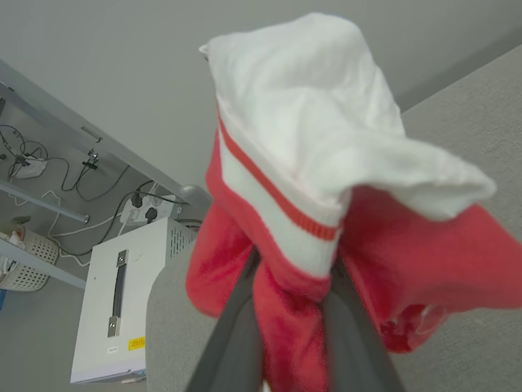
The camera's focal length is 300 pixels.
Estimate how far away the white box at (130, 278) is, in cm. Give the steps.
Physical span ~ 36.0 cm
Edge pixels: (93, 382), (151, 223)
Span in the image = sqrt((151 - 93)**2 + (382 - 223)**2) = 169 px
Depth = focal length * physical span / span in the image = 300 * 36.0 / 169 = 63.9 cm
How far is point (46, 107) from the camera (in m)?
0.413
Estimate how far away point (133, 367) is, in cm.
58.3
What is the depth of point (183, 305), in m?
0.365
